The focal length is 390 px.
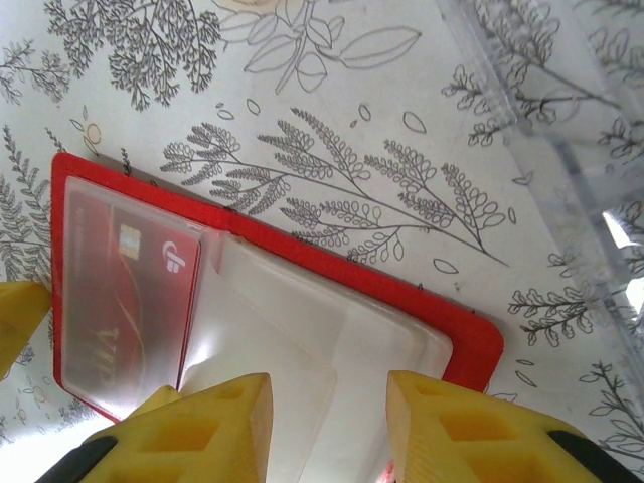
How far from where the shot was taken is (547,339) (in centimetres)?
9.4

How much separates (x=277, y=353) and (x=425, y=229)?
0.198 ft

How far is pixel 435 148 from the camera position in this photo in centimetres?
9.6

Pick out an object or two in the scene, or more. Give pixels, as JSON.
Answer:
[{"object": "clear plastic tray", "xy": [564, 132]}]

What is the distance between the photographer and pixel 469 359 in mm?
101

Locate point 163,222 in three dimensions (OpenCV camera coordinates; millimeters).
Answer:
(-53, -6, 129)

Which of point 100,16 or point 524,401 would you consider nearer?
point 524,401

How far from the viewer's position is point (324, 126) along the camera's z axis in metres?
0.11

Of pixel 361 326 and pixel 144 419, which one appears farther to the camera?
pixel 361 326

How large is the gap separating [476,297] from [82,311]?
14.7 centimetres

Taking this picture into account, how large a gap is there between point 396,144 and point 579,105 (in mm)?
40

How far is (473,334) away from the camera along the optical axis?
0.10 metres

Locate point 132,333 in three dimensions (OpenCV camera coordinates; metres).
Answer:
(-0.072, 0.035, 0.146)

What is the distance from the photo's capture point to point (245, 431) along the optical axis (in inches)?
2.64

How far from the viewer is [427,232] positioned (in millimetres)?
101

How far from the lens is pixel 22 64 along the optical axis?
0.508 ft

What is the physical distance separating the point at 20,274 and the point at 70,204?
0.07 meters

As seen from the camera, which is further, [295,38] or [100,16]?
[100,16]
